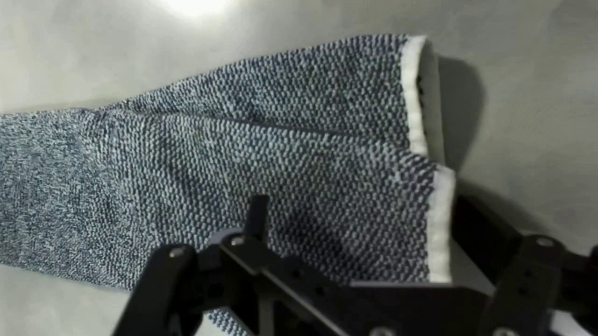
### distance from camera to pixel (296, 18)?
7.6 inches

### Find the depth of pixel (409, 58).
5.7 inches

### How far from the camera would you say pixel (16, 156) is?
11.4 inches

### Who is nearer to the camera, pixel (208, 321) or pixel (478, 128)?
Pixel (478, 128)

